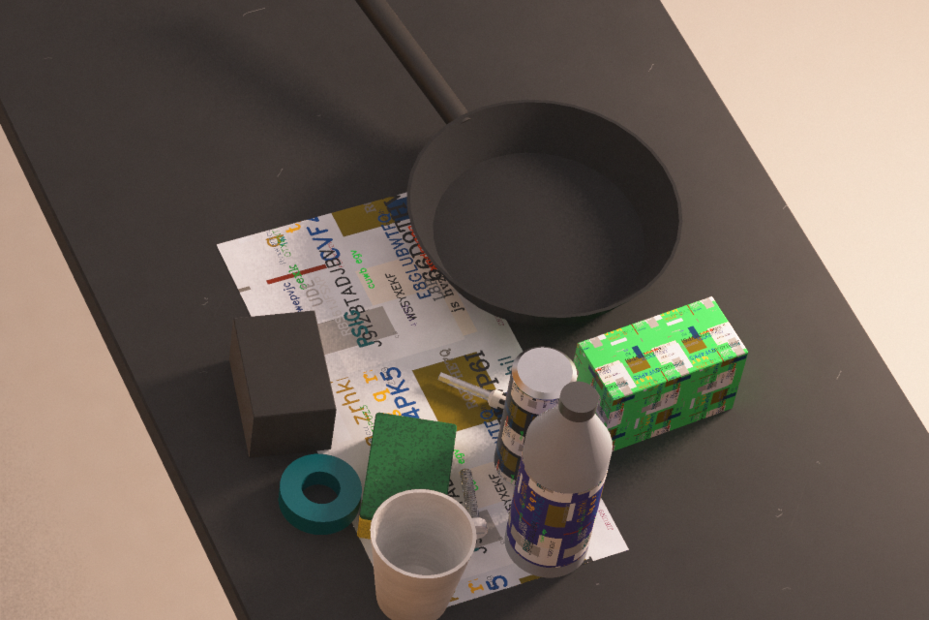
Question: Please report the distance between the lens and the pan at (534, 201). Answer in m.
Answer: About 3.21 metres

Question: distance the cup at (419, 552) and the box at (282, 384)
Answer in m.
Answer: About 0.18 metres

Question: Along the viewing direction, how far away is the bottle at (558, 485)? Answer in m.
Answer: About 2.88 metres

Question: Judging from the image, how far is the point at (296, 522) from the bottle at (558, 485)? Answer in m.
Answer: About 0.24 metres

Question: How far from the camera would you say the cup at (419, 552) is? Answer in m.
Answer: About 2.96 metres

Question: how far away is the point at (479, 108) from the pan at (534, 201)
Answer in m.
Answer: About 0.09 metres

